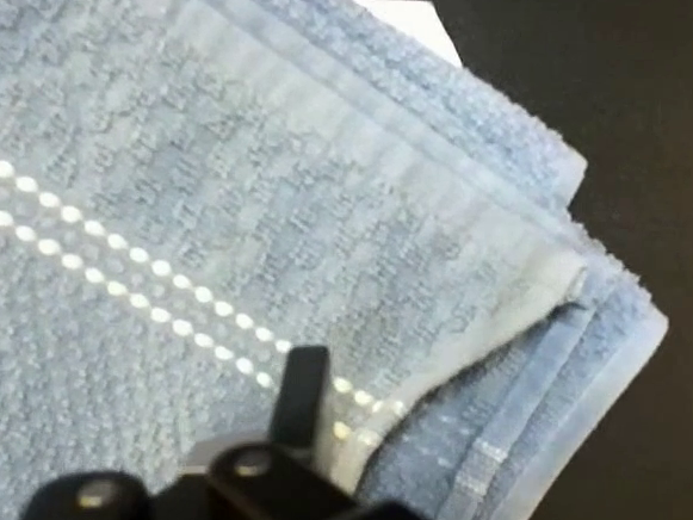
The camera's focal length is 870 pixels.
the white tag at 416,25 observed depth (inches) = 9.7
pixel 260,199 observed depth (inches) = 8.5
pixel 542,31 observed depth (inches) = 9.9
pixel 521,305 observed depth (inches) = 8.2
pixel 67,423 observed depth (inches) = 7.8
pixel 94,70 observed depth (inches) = 8.2
